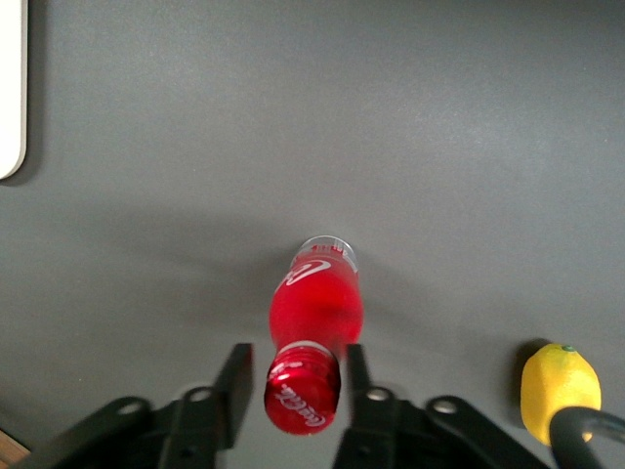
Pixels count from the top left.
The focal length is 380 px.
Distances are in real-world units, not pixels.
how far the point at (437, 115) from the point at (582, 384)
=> roughly 22.7 centimetres
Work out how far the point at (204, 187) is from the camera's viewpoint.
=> roughly 30.7 centimetres
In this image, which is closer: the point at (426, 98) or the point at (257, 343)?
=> the point at (426, 98)
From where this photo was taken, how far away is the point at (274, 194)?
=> roughly 30.5 centimetres
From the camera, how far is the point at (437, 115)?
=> roughly 28.7 centimetres
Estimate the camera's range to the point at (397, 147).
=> roughly 29.3 centimetres
